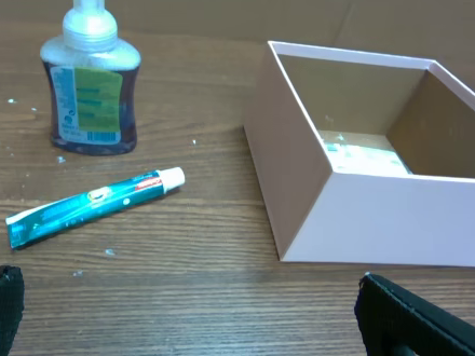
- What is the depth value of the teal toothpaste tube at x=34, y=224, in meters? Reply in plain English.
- Looking through the camera, the teal toothpaste tube at x=34, y=224 is about 0.264 m away.
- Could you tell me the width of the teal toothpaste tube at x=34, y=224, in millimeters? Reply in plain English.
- The real-world width of the teal toothpaste tube at x=34, y=224 is close to 22 mm.
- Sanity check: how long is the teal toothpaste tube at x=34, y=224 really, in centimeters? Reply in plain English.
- At its longest, the teal toothpaste tube at x=34, y=224 measures roughly 14.6 cm.
